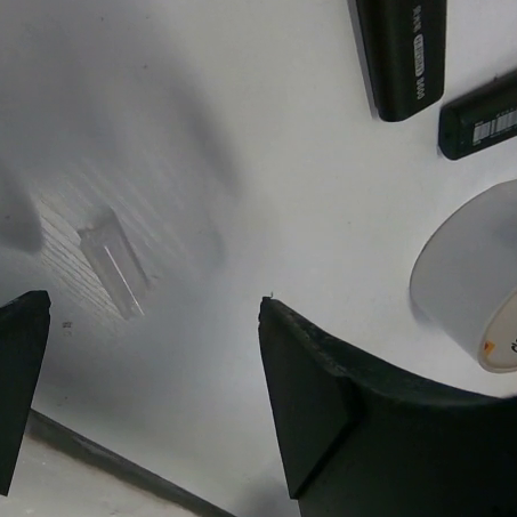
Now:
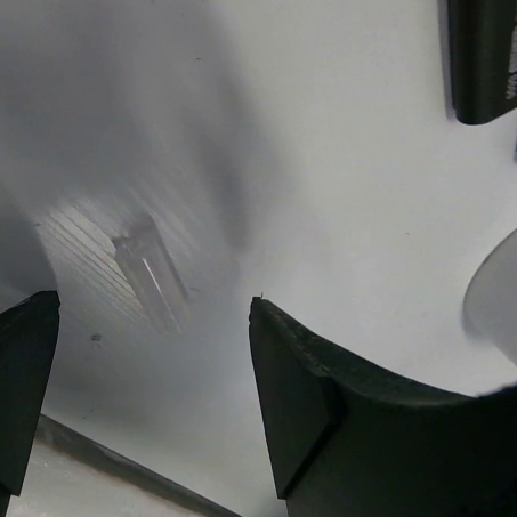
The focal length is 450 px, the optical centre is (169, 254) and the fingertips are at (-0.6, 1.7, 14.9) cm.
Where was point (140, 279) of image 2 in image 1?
[104, 268]
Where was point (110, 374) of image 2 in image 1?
[82, 361]
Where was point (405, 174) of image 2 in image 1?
[341, 168]
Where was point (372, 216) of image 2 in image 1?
[316, 208]
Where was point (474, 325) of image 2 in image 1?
[421, 310]
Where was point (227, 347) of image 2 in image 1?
[194, 334]
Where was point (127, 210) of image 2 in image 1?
[90, 203]
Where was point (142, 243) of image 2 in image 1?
[104, 234]
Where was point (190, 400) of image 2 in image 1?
[161, 387]
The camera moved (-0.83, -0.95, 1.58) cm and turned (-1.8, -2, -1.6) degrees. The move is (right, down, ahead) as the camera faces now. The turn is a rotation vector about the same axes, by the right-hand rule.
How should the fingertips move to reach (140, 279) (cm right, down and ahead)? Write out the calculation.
In image 1: (104, 268)
Lens distortion: small
With the camera's turn undone = (104, 268) rotated by (1.8, 2, 1.6) degrees = (120, 252)
Shift in y = 252 - 279 = -27 px
Pixels from centre = 252 - 254 = -2 px
Depth = (focal length * move down - pixels from centre * move ahead) / shift = (450 * (-0.95) - (-2) * 1.58) / (-27) = (-427.5 - (-3.16)) / (-27) = -424.34 / (-27) = 15.7 cm
Right of the camera = (x - centre x) * depth / focal length = (140 - 169) * 15.7 / 450 = -1.0 cm
Down from the camera = (y - centre y) * depth / focal length = (279 - 254) * 15.7 / 450 = 0.9 cm
Offset = (right, down, depth) - fingertips = (-1.0, 0.9, 15.7) - (-0.6, 1.7, 14.9) = (-0.4, -0.8, 0.8) cm
Between the fingers? maybe
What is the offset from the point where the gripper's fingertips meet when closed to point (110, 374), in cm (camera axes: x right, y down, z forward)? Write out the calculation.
In image 1: (82, 361)
Lens distortion: small
With the camera's turn undone = (82, 361) rotated by (1.8, 2, 1.6) degrees = (96, 343)
Shift in y = 343 - 374 = -31 px
Pixels from centre = 343 - 254 = 89 px
Depth = (focal length * move down - pixels from centre * move ahead) / shift = (450 * (-0.95) - 89 * 1.58) / (-31) = (-427.5 - 140.62) / (-31) = -568.12 / (-31) = 18.3 cm
Right of the camera = (x - centre x) * depth / focal length = (110 - 169) * 18.3 / 450 = -2.4 cm
Down from the camera = (y - centre y) * depth / focal length = (374 - 254) * 18.3 / 450 = 4.9 cm
Offset = (right, down, depth) - fingertips = (-2.4, 4.9, 18.3) - (-0.6, 1.7, 14.9) = (-1.8, 3.2, 3.4) cm
Between the fingers? no
